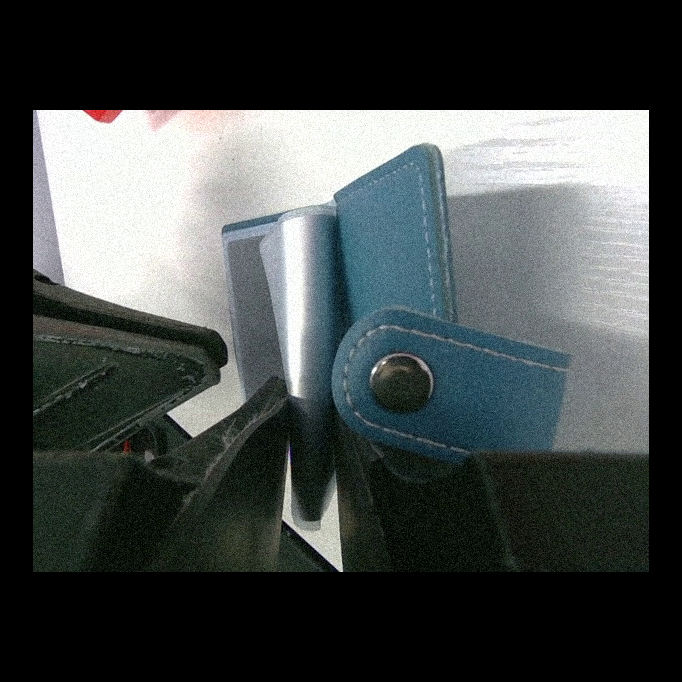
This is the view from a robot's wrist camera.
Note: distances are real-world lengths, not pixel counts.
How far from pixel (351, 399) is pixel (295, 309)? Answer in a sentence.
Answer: Going straight from pixel (295, 309) to pixel (351, 399) covers 0.049 meters.
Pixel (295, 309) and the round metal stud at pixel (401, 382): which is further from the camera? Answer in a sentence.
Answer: Comparing how far pixel (295, 309) and the round metal stud at pixel (401, 382) are from the camera, the farther is pixel (295, 309).
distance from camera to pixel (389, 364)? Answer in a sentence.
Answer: Pixel (389, 364) sits 0.082 meters from the camera.
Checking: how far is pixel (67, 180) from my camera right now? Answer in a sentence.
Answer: The z-distance from the camera to pixel (67, 180) is 0.440 meters.
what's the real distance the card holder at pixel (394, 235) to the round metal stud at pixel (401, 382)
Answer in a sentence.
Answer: The real-world distance between the card holder at pixel (394, 235) and the round metal stud at pixel (401, 382) is approximately 0.039 meters.
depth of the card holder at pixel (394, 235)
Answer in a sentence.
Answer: In this image, the depth of the card holder at pixel (394, 235) is roughly 0.102 meters.
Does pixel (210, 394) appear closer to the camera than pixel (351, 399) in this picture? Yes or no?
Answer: no
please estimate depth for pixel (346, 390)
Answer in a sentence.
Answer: Pixel (346, 390) has a depth from the camera of 0.085 meters.
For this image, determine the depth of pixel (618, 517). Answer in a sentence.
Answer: The camera is separated from pixel (618, 517) by 0.032 meters.
